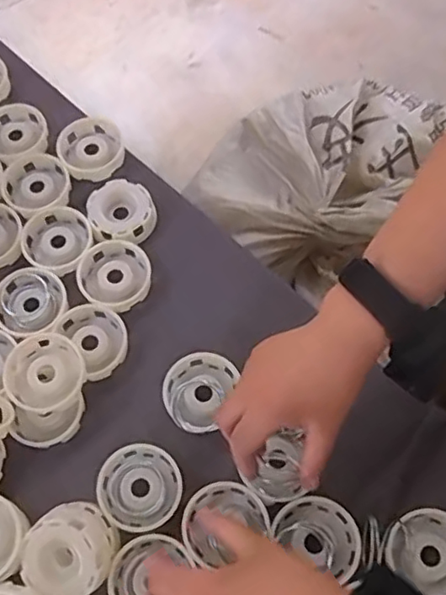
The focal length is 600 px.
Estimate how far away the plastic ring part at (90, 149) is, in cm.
60.6
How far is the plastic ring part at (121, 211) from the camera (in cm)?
57.6
